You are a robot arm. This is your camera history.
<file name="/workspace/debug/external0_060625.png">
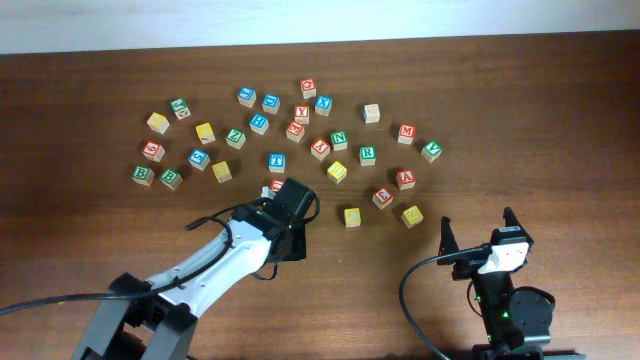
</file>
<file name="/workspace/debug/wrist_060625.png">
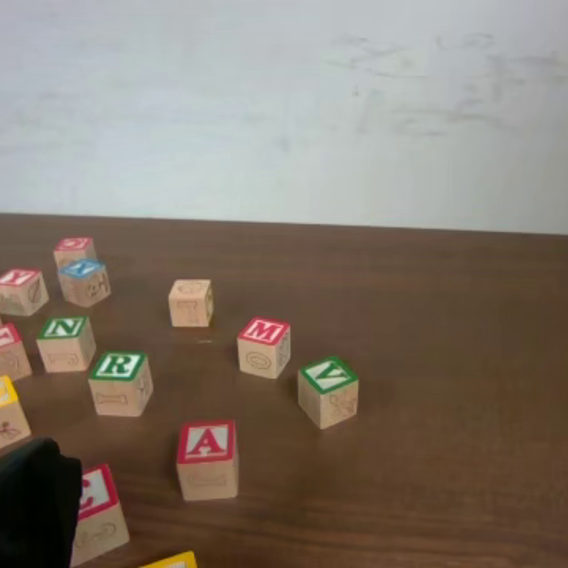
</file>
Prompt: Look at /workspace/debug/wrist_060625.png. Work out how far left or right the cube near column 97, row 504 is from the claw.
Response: Left: 108 mm

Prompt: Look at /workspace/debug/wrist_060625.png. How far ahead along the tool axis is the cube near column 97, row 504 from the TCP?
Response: 109 mm

